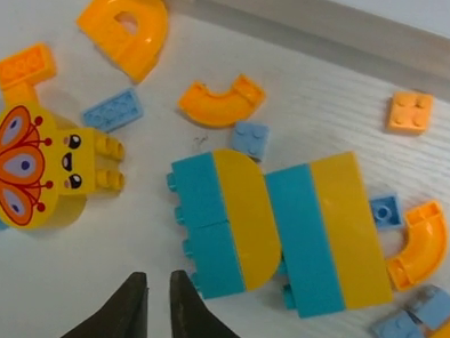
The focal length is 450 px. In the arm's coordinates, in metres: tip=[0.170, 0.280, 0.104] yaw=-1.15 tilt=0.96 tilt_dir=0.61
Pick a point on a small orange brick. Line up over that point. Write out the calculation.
Small orange brick: at (409, 117)
Going straight down, the gripper lands at: (208, 269)
Error right in the image ≈ 0.095 m
Error up in the image ≈ 0.067 m
Image right, in the arm's axes = (cos(yaw), sin(yaw)) = (cos(-1.15), sin(-1.15)) = (0.408, -0.913)
Image up, in the arm's axes = (-sin(yaw), cos(yaw)) = (0.913, 0.408)
Move = error right × image right + error up × image up = 0.095 × (0.408, -0.913) + 0.067 × (0.913, 0.408) = (0.100, -0.059) m
Goal = tip + move = (0.170, 0.280) + (0.100, -0.059) = (0.270, 0.221) m
Distance to move = √(0.100² + (-0.059)²) = 0.116 m
Lined up before moving (within 0.02 m)? 0.116 ≥ 0.02, so no
